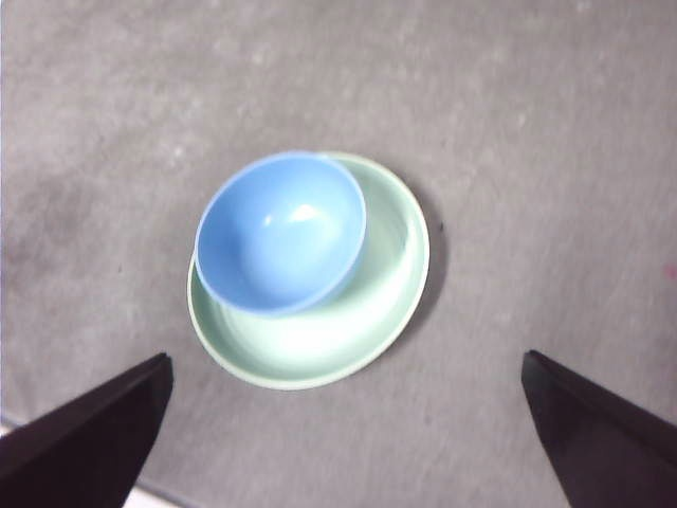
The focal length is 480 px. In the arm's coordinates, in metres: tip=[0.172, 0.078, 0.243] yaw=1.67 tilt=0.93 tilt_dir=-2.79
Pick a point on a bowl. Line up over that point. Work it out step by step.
Bowl: at (280, 233)
Spot straight below the gripper: (455, 463)
Gap right in the picture ≈ -0.129 m
Gap up in the picture ≈ 0.184 m
Picture right, in the arm's axes = (cos(yaw), sin(yaw)) = (cos(1.67), sin(1.67)) = (-0.099, 0.995)
Picture up, in the arm's axes = (-sin(yaw), cos(yaw)) = (-0.995, -0.099)
Move = gap right × picture right + gap up × picture up = -0.129 × (-0.099, 0.995) + 0.184 × (-0.995, -0.099) = (-0.170, -0.147) m
Target = tip + move = (0.172, 0.078) + (-0.170, -0.147) = (0.002, -0.069) m
Distance to move = √((-0.170)² + (-0.147)²) = 0.225 m
Lined up already (within 0.02 m)? 0.225 ≥ 0.02, so no
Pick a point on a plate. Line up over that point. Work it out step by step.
Plate: at (391, 285)
Spot straight below the gripper: (455, 463)
Gap right in the picture ≈ -0.036 m
Gap up in the picture ≈ 0.127 m
Picture right, in the arm's axes = (cos(yaw), sin(yaw)) = (cos(1.67), sin(1.67)) = (-0.099, 0.995)
Picture up, in the arm's axes = (-sin(yaw), cos(yaw)) = (-0.995, -0.099)
Move = gap right × picture right + gap up × picture up = -0.036 × (-0.099, 0.995) + 0.127 × (-0.995, -0.099) = (-0.123, -0.048) m
Target = tip + move = (0.172, 0.078) + (-0.123, -0.048) = (0.049, 0.030) m
Distance to move = √((-0.123)² + (-0.048)²) = 0.132 m
Lined up already (within 0.02 m)? 0.132 ≥ 0.02, so no
